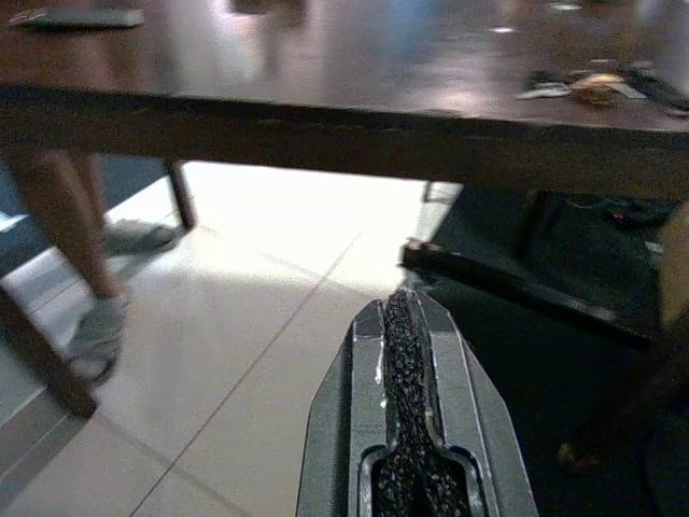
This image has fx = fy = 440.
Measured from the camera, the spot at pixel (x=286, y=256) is one hundred twenty-nine centimetres away.
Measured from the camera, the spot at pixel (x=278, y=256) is one hundred twenty-nine centimetres away.
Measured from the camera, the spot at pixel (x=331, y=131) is thirty-six centimetres away.
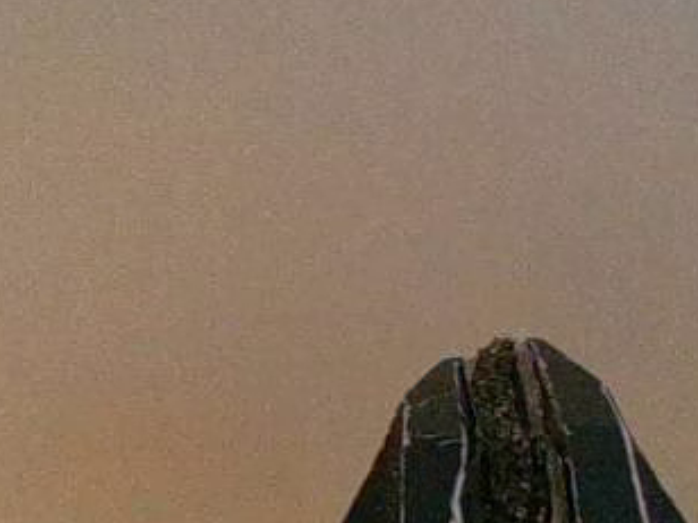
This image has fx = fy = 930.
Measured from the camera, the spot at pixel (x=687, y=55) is thirty centimetres away.
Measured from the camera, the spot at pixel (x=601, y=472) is eight centimetres away.
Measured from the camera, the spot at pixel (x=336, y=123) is thirty-four centimetres away.
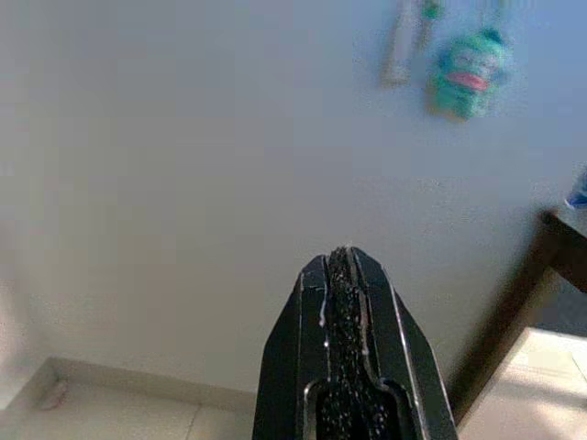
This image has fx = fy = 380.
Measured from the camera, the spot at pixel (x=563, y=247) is fifty centimetres away.
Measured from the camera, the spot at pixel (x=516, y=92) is forty-seven centimetres away.
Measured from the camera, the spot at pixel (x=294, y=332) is eight centimetres away.
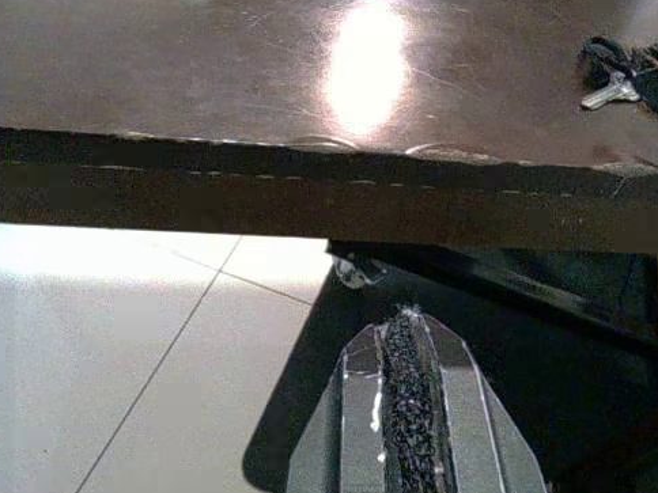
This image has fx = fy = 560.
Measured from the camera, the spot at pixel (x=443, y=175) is twenty-two centimetres away.
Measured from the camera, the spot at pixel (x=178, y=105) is twenty-two centimetres away.
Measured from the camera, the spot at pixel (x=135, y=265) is one hundred seven centimetres away.
